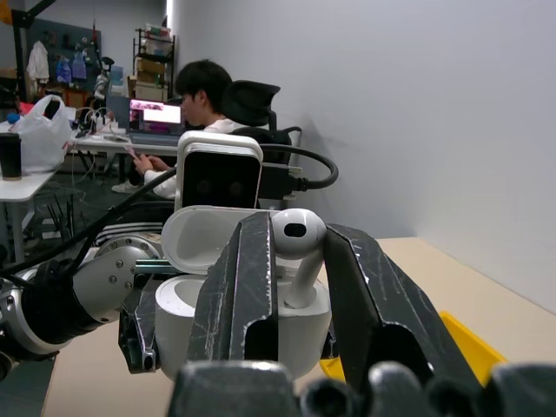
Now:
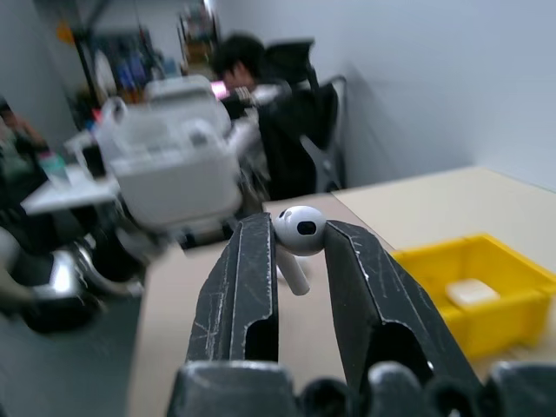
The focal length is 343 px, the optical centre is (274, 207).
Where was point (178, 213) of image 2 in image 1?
hidden
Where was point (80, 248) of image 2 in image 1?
[12, 290]
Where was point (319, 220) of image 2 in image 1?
on the gripper
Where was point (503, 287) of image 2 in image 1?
hidden
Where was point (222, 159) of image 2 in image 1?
moved
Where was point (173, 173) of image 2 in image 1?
hidden
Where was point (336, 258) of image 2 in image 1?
on the gripper
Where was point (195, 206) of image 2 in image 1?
hidden
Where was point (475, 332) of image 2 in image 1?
out of view
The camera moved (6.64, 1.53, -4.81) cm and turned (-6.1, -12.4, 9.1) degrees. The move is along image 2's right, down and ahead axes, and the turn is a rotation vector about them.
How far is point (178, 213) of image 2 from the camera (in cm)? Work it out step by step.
In image 1: hidden, so can't triangulate
Depth by eye ≈ 16.7 cm
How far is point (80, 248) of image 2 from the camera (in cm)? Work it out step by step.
In image 1: (12, 290)
Lens distortion: small
Corrected for the turn = (12, 290) rotated by (6.1, 12.4, -9.1) degrees = (129, 274)
Shift in x = 129 - 80 = 49 px
Pixels from centre = 129 - 274 = -145 px
Depth = (focal length * move right - pixels from centre * move ahead) / shift = (343 * 6.64 - (-145) * (-4.81)) / 49 = (2277.52 - 697.45) / 49 = 1580.07 / 49 = 32.2 cm
